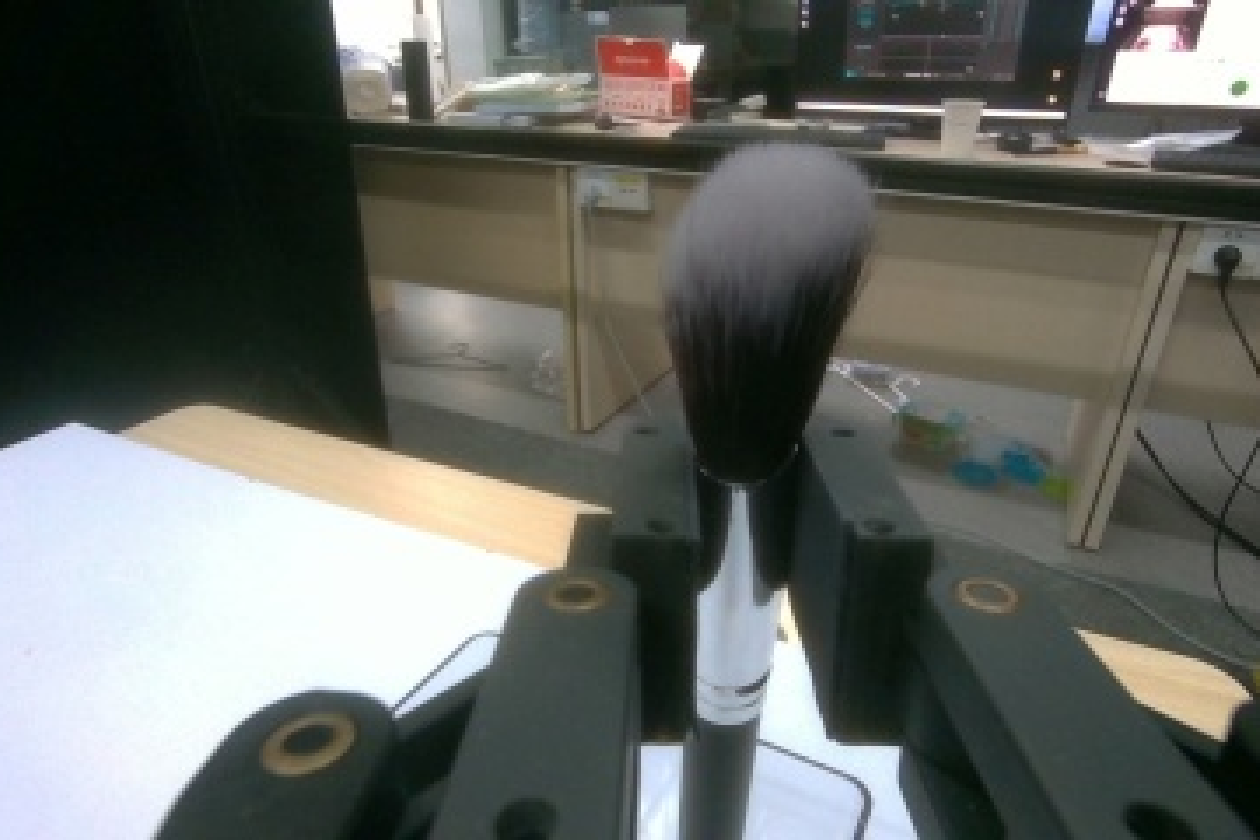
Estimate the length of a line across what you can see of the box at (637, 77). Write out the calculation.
Real size ≈ 21.6 cm
Edge pixels: (600, 74), (691, 82)
Size in the image = √((691 - 600)² + (82 - 74)²) = 91 px
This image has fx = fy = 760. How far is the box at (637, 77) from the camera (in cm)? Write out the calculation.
Depth = focal length × real size / size in the image = 760 × 21.6 / 91 = 180.4 cm
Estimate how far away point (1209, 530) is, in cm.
162.5
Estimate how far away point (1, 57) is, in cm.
95.4
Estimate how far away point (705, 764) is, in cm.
10.0
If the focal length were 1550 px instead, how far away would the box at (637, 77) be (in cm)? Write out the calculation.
Depth = focal length × real size / size in the image = 1550 × 21.6 / 91 = 367.9 cm
